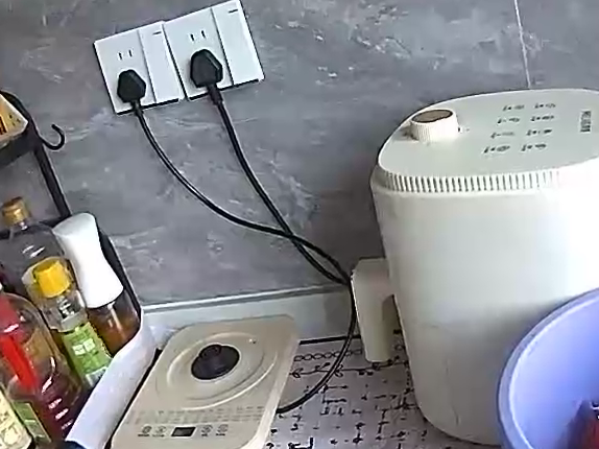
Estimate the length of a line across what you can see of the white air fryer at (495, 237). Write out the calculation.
Real size ≈ 18.1 cm
Endpoints: (385, 143), (568, 300)
Size in pixels = √((568 - 385)² + (300 - 143)²) = 241 px
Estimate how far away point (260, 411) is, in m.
0.608
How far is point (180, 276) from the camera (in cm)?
76.4
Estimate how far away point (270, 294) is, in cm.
75.5
